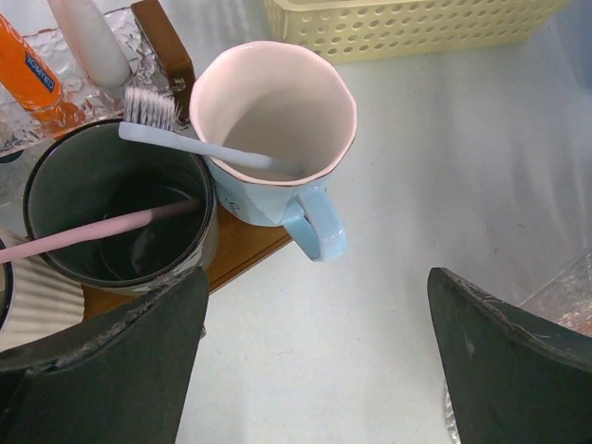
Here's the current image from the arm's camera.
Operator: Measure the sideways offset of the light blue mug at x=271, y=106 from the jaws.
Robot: left by 2.8 centimeters
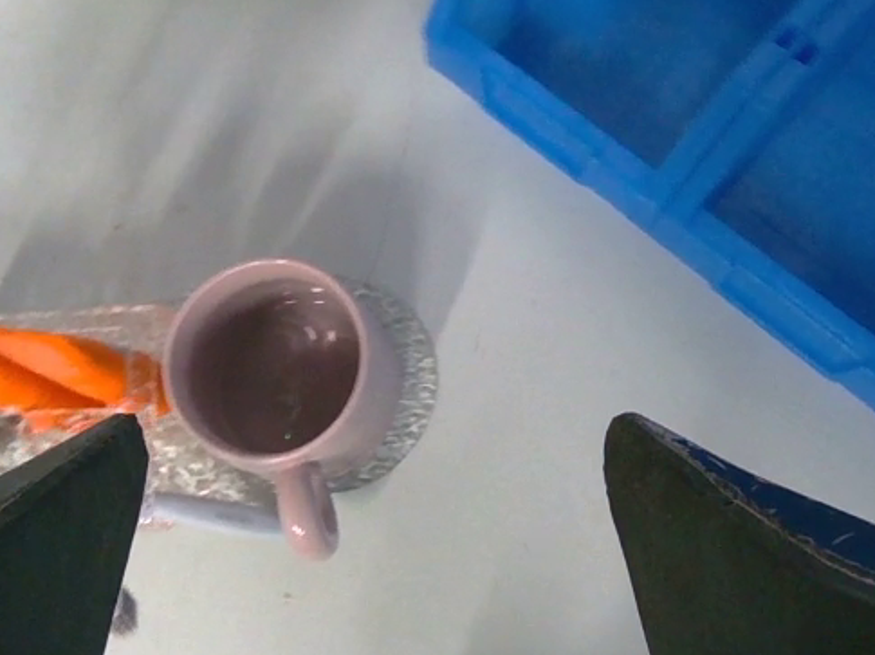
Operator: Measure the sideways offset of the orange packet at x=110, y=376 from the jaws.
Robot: left by 11.3 centimeters
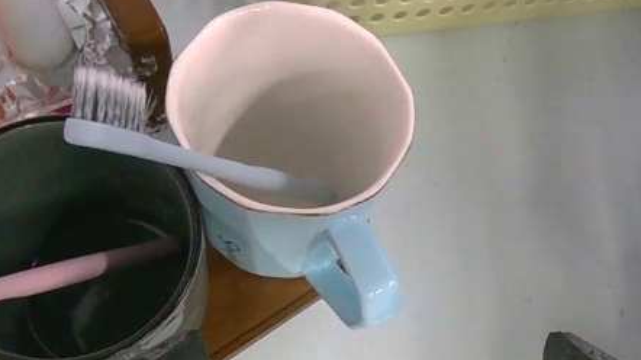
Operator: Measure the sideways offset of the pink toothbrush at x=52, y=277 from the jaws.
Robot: left by 11.6 centimeters
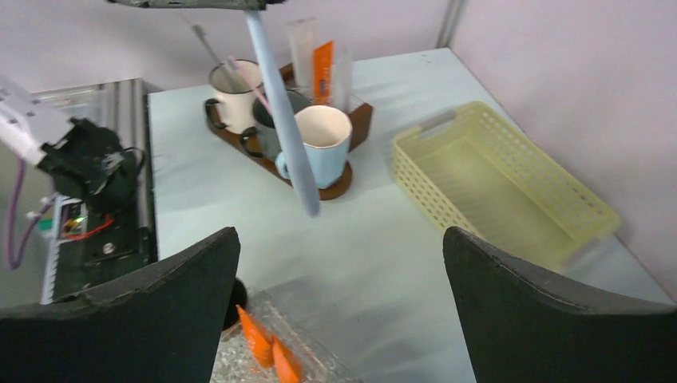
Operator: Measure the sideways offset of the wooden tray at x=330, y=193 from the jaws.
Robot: left by 1.8 centimeters
